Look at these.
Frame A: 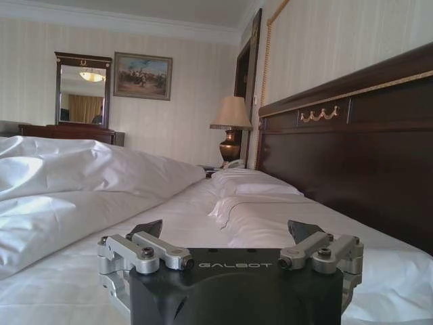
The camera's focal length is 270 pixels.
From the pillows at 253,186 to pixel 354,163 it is 51cm.
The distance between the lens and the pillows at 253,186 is 137cm.
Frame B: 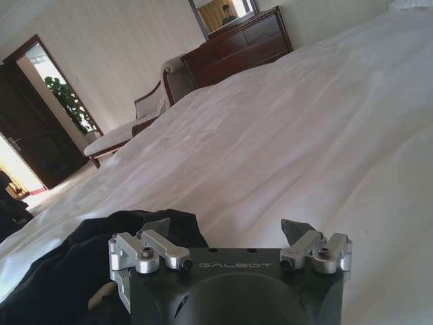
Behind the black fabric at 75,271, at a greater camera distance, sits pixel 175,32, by 305cm.
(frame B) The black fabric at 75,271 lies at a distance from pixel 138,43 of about 378cm.
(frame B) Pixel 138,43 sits 352cm from the camera.
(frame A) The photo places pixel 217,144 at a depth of 398cm.
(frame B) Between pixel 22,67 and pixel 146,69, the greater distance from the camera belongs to pixel 22,67.
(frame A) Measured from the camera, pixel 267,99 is 224cm away.
